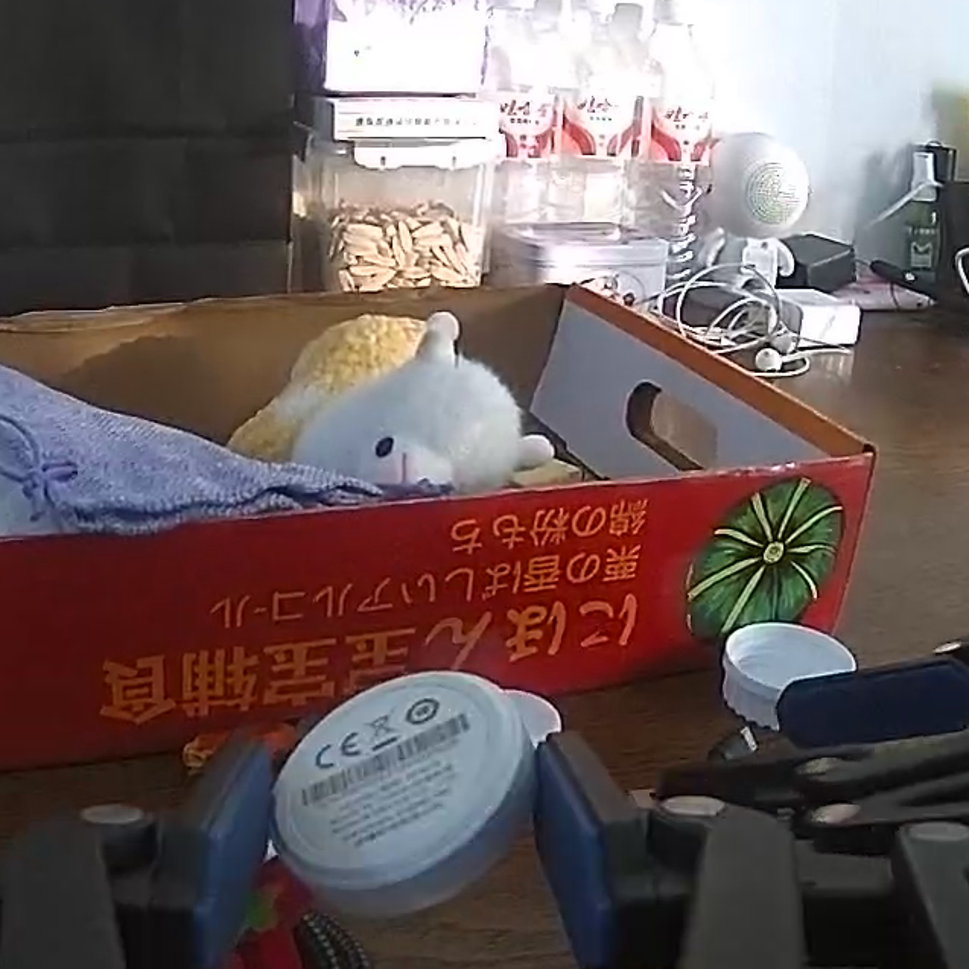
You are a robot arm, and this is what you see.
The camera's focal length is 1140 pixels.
Prompt: Which would be the incorrect pick if the instruction was 'take the one on the left in this view', the white plush toy or the lilac drawstring pouch?
Response: the white plush toy

Prompt: If the photo is rotated 180 degrees, on which side of the white plush toy does the lilac drawstring pouch appear, left or right?
Response: right

